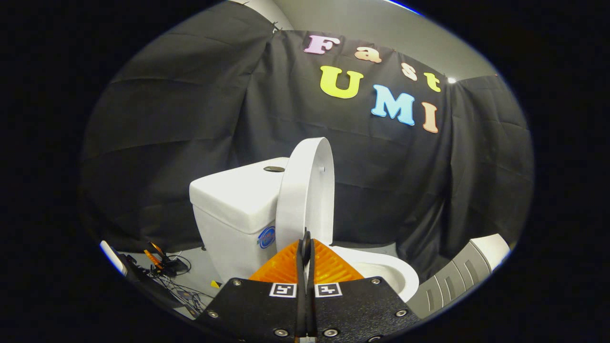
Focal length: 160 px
Which is the more faraway one, the surface at column 348, row 134 or the surface at column 275, row 289?
The surface at column 348, row 134
The surface at column 338, row 291 and the surface at column 330, row 128: which is further from the camera?
The surface at column 330, row 128
what's the real distance the surface at column 324, row 133 to the surface at column 351, row 231
Approx. 32.9 inches
In the actual world, the surface at column 275, row 289 is how far from the surface at column 338, row 291?
Approx. 1.4 inches
